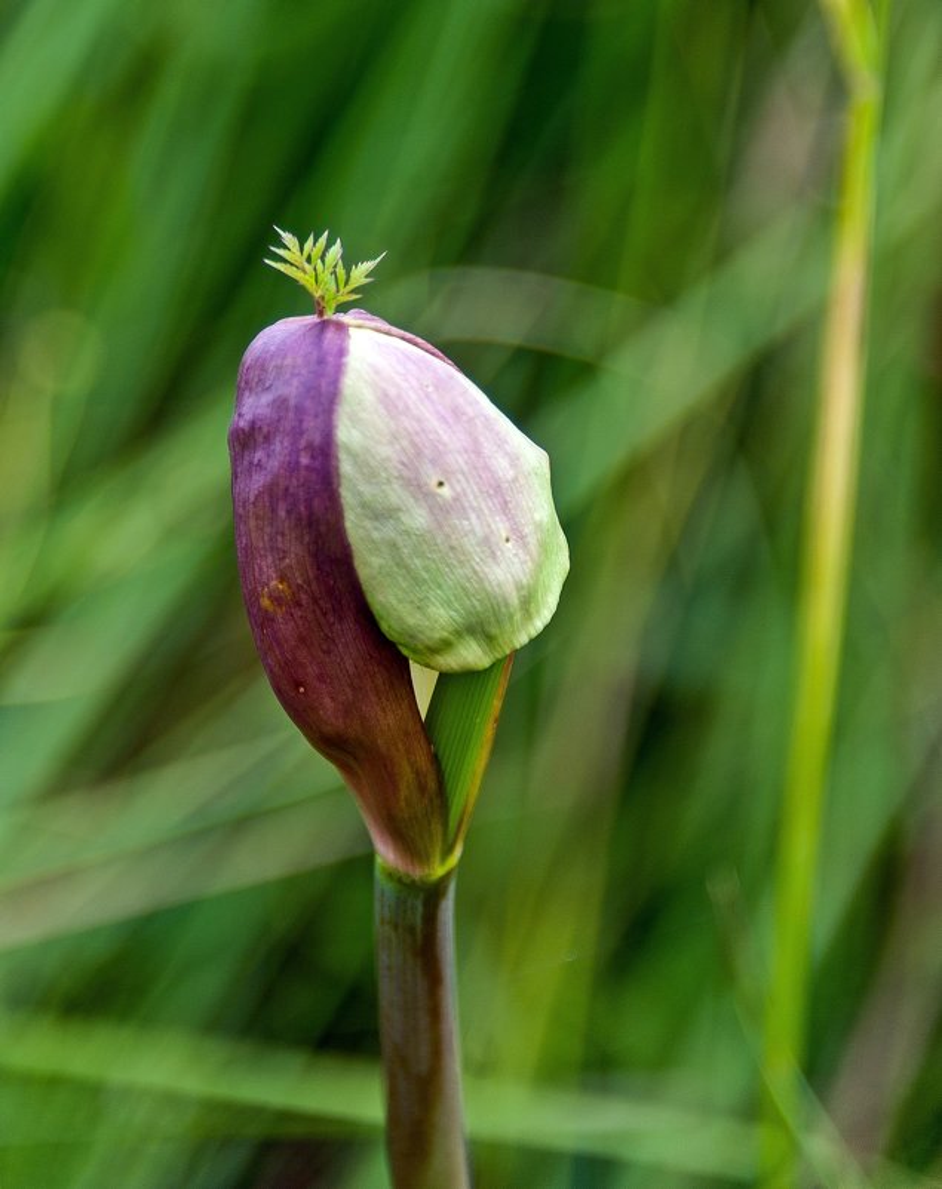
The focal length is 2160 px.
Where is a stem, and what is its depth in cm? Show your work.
Location: (420, 1032)
Edges: (411, 884), (429, 1186)
Span in the image = sqrt((429 - 411)**2 + (1186 - 884)**2) = 303 px
Real span ~ 2.7 cm
Depth = focal length * real span / span in the image = 2160 * 2.7 / 303 = 19.2 cm
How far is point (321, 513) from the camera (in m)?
0.171
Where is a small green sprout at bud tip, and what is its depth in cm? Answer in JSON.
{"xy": [321, 270], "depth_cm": 17.4}
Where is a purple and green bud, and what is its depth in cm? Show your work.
Location: (381, 543)
Edges: (324, 240), (422, 872)
Span in the image = sqrt((422 - 324)**2 + (872 - 240)**2) = 640 px
Real span ~ 5.2 cm
Depth = focal length * real span / span in the image = 2160 * 5.2 / 640 = 17.6 cm
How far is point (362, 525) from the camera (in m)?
0.171
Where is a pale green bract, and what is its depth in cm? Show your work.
Location: (444, 509)
Edges: (370, 328), (497, 657)
Span in the image = sqrt((497 - 370)**2 + (657 - 328)**2) = 353 px
Real span ~ 2.8 cm
Depth = focal length * real span / span in the image = 2160 * 2.8 / 353 = 17.1 cm
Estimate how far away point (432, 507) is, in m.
0.171
